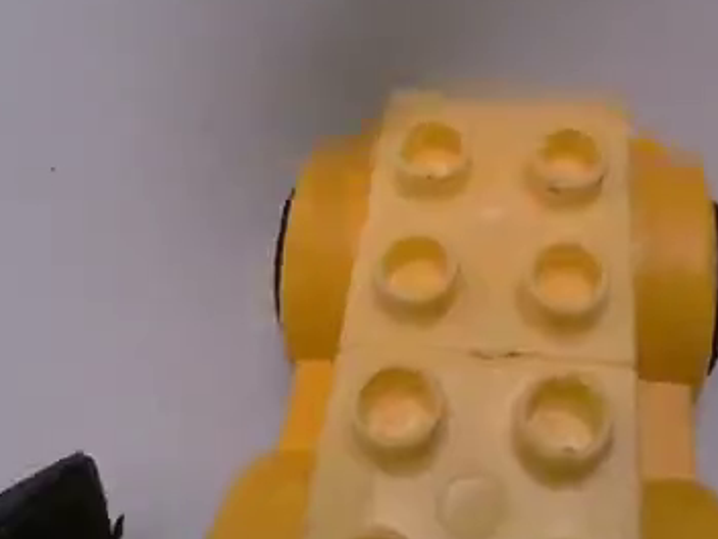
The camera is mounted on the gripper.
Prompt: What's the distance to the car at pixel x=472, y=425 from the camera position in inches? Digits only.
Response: 3.2

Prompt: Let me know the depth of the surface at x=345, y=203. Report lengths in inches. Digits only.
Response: 4.1

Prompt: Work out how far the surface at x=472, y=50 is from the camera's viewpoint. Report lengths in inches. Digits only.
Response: 6.4

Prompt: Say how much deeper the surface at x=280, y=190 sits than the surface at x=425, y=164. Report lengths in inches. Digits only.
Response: 2.0

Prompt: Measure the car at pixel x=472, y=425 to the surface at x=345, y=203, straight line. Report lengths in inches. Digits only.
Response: 1.4

